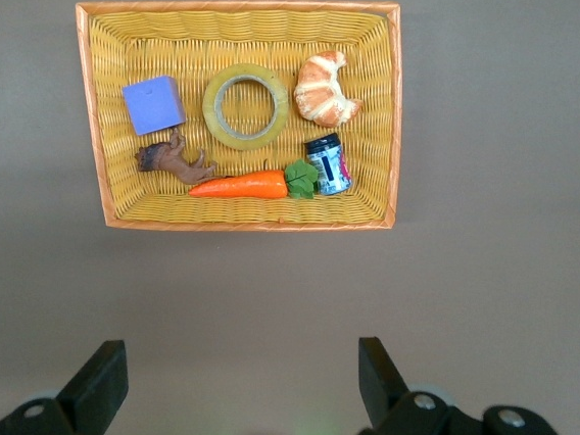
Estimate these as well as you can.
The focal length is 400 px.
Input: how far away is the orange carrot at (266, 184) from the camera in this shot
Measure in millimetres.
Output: 546 mm
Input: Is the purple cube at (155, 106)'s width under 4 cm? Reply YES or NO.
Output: NO
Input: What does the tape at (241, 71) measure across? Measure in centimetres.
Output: 11.3 cm
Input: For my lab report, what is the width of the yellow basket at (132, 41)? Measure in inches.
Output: 15.3 in
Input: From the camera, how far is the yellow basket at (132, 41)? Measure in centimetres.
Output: 51.8 cm
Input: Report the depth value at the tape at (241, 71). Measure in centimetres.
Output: 51.6 cm
